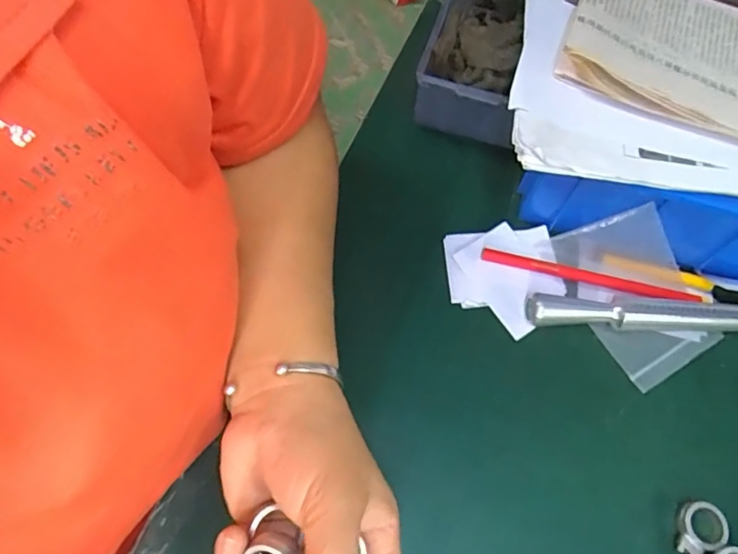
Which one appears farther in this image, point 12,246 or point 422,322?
point 422,322

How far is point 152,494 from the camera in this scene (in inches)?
10.85

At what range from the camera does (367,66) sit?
66.15 inches

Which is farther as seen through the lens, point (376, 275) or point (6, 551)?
point (376, 275)

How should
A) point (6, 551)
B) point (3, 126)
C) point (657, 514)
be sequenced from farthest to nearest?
point (657, 514)
point (6, 551)
point (3, 126)

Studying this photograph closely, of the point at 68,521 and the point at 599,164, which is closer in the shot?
the point at 68,521

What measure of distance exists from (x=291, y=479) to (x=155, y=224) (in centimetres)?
11.5

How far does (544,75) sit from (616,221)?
10.9cm

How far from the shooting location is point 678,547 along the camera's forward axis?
29.4cm

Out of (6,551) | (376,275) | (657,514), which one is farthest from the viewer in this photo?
(376,275)

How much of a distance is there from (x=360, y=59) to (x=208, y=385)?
1.615m

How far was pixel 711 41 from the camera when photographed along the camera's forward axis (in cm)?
33.7

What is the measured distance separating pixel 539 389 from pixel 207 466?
21.1cm

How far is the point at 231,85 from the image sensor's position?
21.8cm

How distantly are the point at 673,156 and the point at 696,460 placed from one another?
0.191m

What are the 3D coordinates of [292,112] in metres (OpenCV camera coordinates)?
(-0.039, -0.085, 0.271)

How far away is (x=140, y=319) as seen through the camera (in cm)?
19.0

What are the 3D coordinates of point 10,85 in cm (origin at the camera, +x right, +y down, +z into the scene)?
(-9.2, -4.9, 13.8)

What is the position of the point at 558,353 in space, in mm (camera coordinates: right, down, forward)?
(129, 52, 346)

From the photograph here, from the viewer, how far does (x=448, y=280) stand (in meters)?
0.366

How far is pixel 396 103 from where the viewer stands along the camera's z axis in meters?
0.445

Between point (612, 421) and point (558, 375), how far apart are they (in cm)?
4.4

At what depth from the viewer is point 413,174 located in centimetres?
42.9
